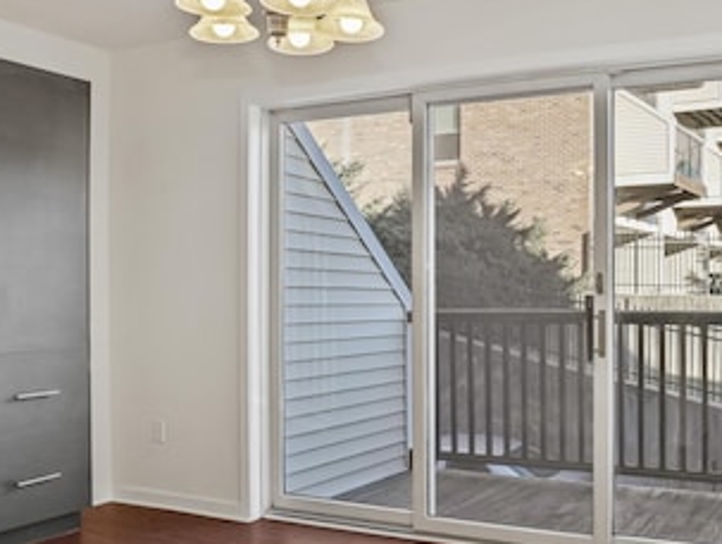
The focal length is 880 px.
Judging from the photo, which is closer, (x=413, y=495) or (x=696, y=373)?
(x=696, y=373)

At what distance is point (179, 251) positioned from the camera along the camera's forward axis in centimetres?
475

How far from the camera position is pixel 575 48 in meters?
3.60

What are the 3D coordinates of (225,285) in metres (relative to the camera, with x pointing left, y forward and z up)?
(0.67, 4.58, -0.07)

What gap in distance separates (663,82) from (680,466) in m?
1.59

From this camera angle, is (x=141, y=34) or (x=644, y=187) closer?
(x=644, y=187)

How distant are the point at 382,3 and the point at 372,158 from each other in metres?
0.72

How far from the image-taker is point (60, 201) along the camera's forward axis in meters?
4.27

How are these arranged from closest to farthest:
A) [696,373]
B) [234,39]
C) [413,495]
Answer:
[234,39]
[696,373]
[413,495]

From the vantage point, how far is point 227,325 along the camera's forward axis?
4.56 meters

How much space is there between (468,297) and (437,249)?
0.27 m

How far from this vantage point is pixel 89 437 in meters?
4.40

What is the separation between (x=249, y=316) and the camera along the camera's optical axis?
4.47 metres

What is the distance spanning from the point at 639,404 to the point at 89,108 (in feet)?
9.57

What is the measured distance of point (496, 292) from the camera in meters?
3.91

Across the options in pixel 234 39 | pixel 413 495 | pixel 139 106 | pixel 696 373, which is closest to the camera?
pixel 234 39

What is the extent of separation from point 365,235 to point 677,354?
1624 mm

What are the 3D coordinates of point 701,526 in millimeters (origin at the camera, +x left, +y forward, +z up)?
(-1396, 3460, -1042)

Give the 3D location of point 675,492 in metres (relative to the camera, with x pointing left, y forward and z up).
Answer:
(-1.31, 3.55, -0.92)

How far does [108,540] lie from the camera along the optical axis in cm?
420

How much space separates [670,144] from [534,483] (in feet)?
5.18

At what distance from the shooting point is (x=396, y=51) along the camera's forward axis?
4056 mm
